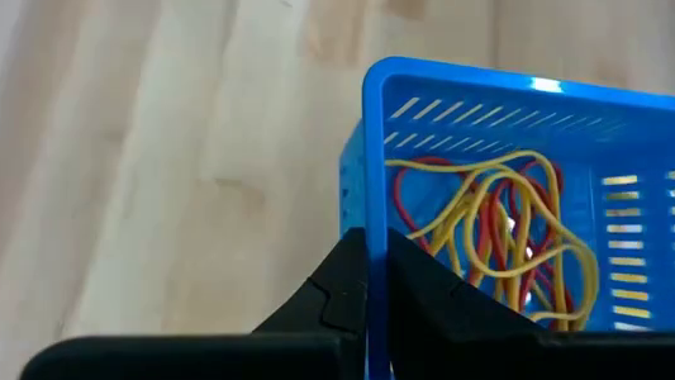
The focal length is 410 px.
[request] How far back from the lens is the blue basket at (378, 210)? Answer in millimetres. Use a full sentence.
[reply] The camera is separated from the blue basket at (378, 210) by 95 mm.
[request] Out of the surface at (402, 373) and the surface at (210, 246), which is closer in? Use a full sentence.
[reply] For the surface at (402, 373) versus the surface at (210, 246), closer to the camera is the surface at (402, 373).
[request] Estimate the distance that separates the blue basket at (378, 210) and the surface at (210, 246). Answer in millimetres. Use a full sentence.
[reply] A string stretched from the blue basket at (378, 210) to the surface at (210, 246) would measure 177 mm.
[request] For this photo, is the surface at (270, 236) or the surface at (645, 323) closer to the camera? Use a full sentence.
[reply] Looking at the surface at (270, 236) and the surface at (645, 323), the camera sits closer to the surface at (645, 323).
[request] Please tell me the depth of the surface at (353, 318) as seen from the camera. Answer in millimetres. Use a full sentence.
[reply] Seen from the camera, the surface at (353, 318) lies at a depth of 63 mm.
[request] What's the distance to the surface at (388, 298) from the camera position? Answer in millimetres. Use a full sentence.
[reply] The surface at (388, 298) is at a depth of 94 mm.
